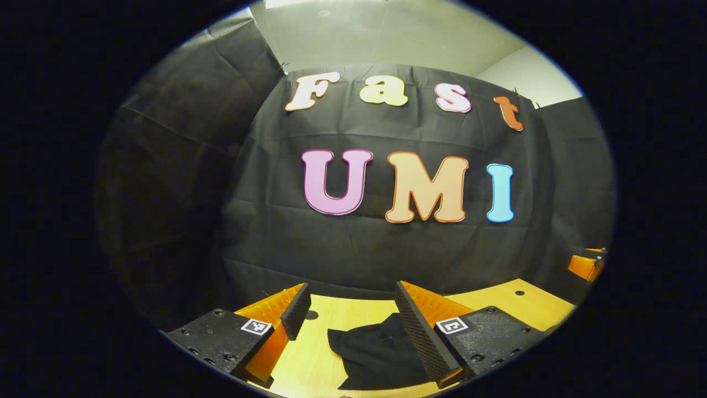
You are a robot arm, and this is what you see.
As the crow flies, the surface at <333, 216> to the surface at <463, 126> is 71.5 centimetres.
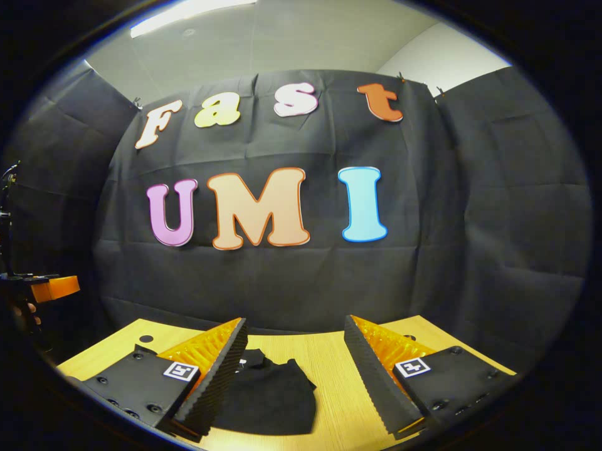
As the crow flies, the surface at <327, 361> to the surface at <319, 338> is 13.3 centimetres.
